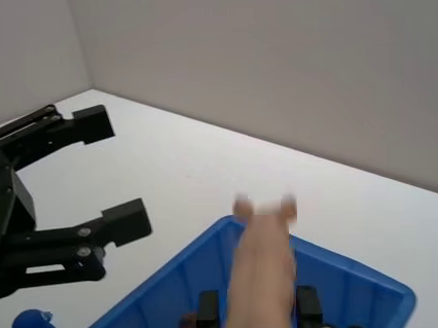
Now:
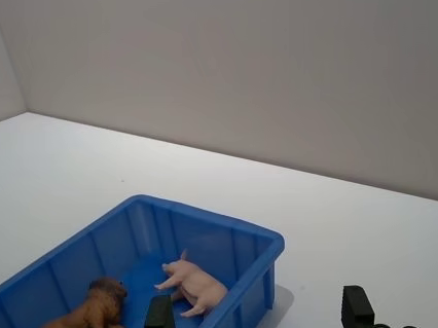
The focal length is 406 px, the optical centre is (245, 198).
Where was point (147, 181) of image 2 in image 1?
[224, 182]
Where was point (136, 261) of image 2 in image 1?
[223, 288]
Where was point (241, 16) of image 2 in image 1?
[348, 1]
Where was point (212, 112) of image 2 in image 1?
[298, 107]
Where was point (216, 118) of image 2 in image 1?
[302, 114]
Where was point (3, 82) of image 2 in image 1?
[68, 58]
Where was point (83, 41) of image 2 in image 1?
[157, 19]
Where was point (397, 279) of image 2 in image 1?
out of view
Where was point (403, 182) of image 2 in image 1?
out of view
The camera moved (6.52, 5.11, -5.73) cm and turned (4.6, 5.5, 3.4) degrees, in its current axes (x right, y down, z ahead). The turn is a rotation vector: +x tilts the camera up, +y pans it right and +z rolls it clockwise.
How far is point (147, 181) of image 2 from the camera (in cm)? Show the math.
Same point in image 1: (224, 182)
Lens distortion: small
Without the rotation = (224, 182) rotated by (-4.6, -5.5, -3.4) degrees = (185, 217)
Shift in x = 185 - 147 = 38 px
Pixels from centre = 185 - 245 = -60 px
Depth = (focal length * move right - pixels from centre * move ahead) / shift = (406 * 6.52 - (-60) * (-5.73)) / 38 = (2647.12 - 343.8) / 38 = 2303.32 / 38 = 60.6 cm
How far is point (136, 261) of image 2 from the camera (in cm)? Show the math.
Same point in image 1: (223, 288)
Lens distortion: small
Without the rotation = (223, 288) rotated by (-4.6, -5.5, -3.4) degrees = (189, 326)
Shift in y = 326 - 261 = 65 px
Pixels from centre = 326 - 198 = 128 px
Depth = (focal length * move down - pixels from centre * move ahead) / shift = (406 * 5.11 - 128 * (-5.73)) / 65 = (2074.66 - (-733.44)) / 65 = 2808.1 / 65 = 43.2 cm
